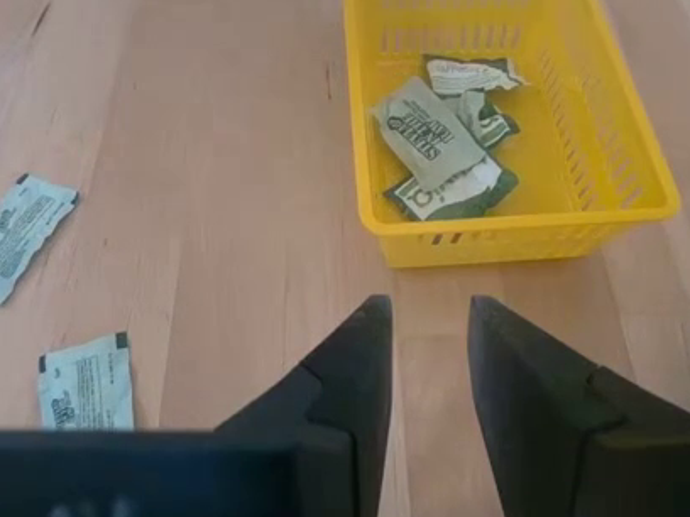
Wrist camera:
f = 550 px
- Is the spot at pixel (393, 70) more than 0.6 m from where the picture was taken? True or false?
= False.
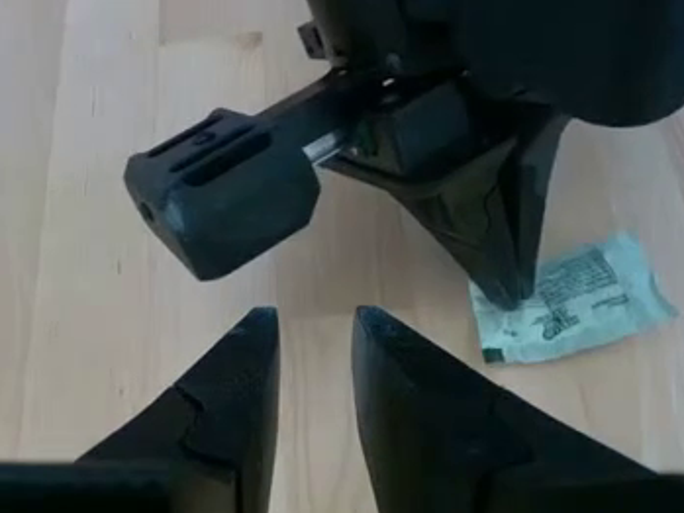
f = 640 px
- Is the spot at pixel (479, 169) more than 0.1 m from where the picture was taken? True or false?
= True.
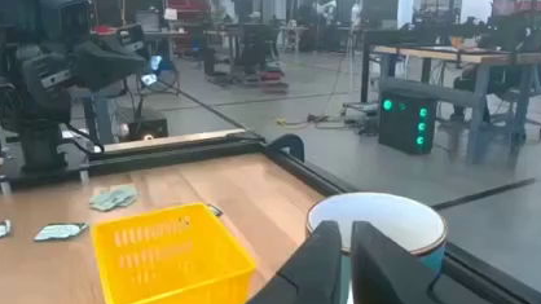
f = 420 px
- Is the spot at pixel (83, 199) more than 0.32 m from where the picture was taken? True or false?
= True.
